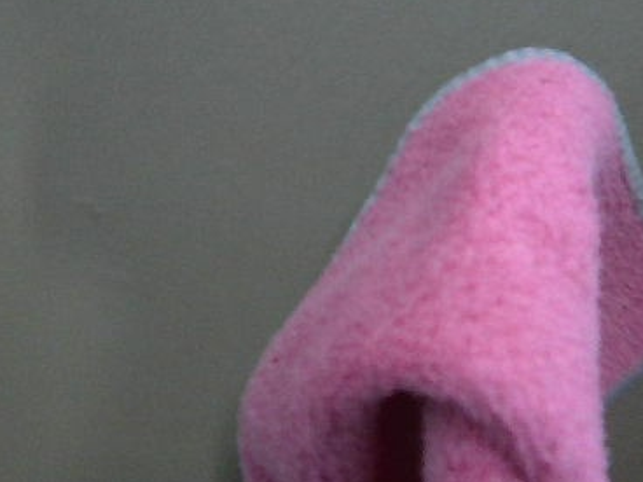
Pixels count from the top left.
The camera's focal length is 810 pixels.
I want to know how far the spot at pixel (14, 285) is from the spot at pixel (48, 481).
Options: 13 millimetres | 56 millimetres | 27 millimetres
56 millimetres
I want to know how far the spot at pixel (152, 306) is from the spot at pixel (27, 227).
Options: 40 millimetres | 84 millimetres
40 millimetres
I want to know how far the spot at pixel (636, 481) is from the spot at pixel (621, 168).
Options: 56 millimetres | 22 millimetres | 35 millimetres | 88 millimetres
88 millimetres
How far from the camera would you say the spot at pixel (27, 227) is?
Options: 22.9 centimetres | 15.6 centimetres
22.9 centimetres
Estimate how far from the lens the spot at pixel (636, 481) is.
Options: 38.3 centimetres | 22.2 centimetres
22.2 centimetres
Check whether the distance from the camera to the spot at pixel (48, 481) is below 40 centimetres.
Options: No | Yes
Yes
